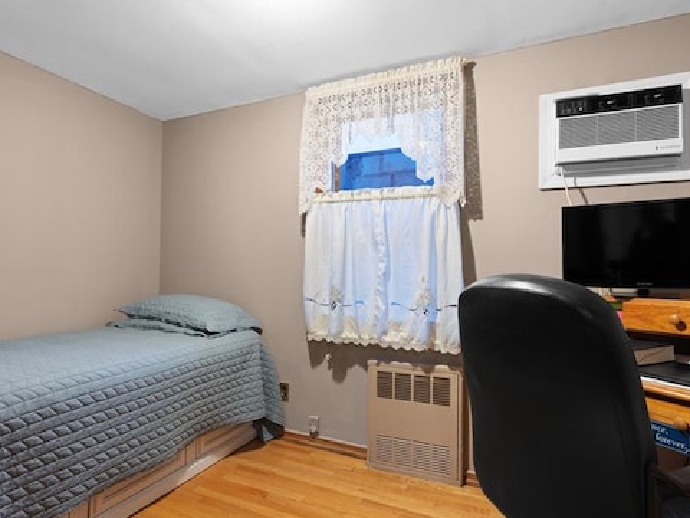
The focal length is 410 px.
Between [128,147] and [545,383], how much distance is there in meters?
3.13

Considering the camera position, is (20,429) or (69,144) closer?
(20,429)

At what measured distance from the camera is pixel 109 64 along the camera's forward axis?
2373 mm

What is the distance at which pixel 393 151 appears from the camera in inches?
101

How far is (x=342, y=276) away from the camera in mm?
2517

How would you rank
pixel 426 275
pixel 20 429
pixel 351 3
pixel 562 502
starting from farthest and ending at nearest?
pixel 426 275, pixel 351 3, pixel 20 429, pixel 562 502

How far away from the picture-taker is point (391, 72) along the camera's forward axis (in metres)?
2.45

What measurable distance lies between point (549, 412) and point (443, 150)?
1666mm

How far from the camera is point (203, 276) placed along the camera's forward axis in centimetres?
306

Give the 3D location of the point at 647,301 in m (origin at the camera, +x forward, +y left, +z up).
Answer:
(1.79, -1.26, -0.18)

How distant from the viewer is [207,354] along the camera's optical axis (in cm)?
219

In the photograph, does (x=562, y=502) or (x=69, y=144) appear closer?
(x=562, y=502)

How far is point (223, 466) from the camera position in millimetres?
2315

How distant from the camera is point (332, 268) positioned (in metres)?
2.54

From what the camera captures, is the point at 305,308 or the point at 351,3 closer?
the point at 351,3

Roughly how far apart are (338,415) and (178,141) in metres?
2.42

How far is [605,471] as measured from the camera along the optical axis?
35.6 inches

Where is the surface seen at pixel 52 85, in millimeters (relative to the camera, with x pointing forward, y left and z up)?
(2465, 1830, 1078)

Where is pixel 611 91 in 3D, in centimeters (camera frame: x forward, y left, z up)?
(211, -129, 81)

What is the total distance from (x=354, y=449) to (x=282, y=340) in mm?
849

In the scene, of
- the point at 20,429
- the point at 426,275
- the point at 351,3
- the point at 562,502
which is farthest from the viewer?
the point at 426,275

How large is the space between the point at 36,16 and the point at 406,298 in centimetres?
235

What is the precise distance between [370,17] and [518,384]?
1778 millimetres
